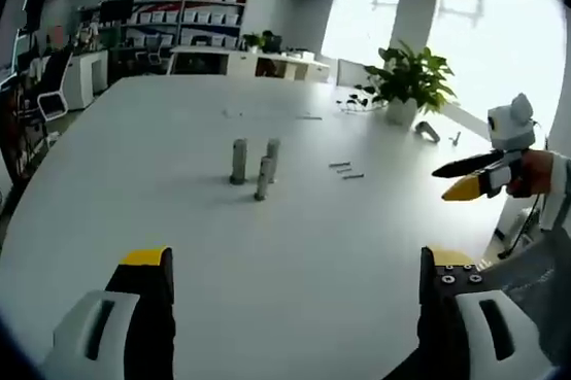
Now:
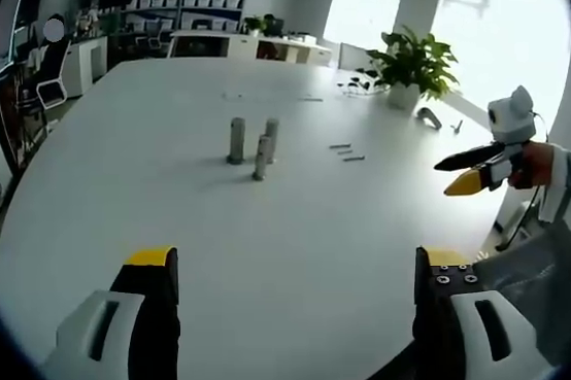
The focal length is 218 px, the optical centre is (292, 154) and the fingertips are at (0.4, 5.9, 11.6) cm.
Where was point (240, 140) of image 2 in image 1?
[242, 161]
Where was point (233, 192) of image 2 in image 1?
[235, 211]
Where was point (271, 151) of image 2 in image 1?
[272, 172]
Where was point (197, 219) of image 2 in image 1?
[199, 236]
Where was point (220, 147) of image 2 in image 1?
[221, 167]
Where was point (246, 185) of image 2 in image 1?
[248, 205]
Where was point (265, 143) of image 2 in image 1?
[267, 164]
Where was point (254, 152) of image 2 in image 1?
[256, 173]
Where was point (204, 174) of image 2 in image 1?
[205, 193]
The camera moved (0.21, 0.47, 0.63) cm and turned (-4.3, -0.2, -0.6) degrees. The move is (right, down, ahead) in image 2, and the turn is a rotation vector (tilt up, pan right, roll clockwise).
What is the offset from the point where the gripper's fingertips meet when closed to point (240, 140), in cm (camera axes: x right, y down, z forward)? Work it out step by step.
In image 1: (242, 161)
Lens distortion: small
With the camera's turn undone = (242, 161) rotated by (4.3, 0.2, 0.6) degrees = (243, 144)
Disparity in y = 144 − 140 = 4 px, too small to triangulate
Depth by eye ≈ 29.4 cm
Right of the camera ≈ -7.2 cm
Down from the camera ≈ -1.9 cm
Offset = (right, down, depth) − fingertips = (-7.2, -1.9, 29.4) − (0.4, 5.9, 11.6) = (-7.6, -7.8, 17.8) cm
Between the fingers? no
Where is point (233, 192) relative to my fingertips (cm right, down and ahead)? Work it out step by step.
In image 1: (235, 211)
Lens distortion: small
With the camera's turn undone = (235, 211) rotated by (4.3, 0.2, 0.6) degrees = (236, 193)
Disparity in x = 236 − 233 = 3 px, too small to triangulate
Depth by eye ≈ 26.1 cm
Right of the camera ≈ -7.3 cm
Down from the camera ≈ 4.6 cm
Offset = (right, down, depth) − fingertips = (-7.3, 4.6, 26.1) − (0.4, 5.9, 11.6) = (-7.7, -1.3, 14.5) cm
Between the fingers? no
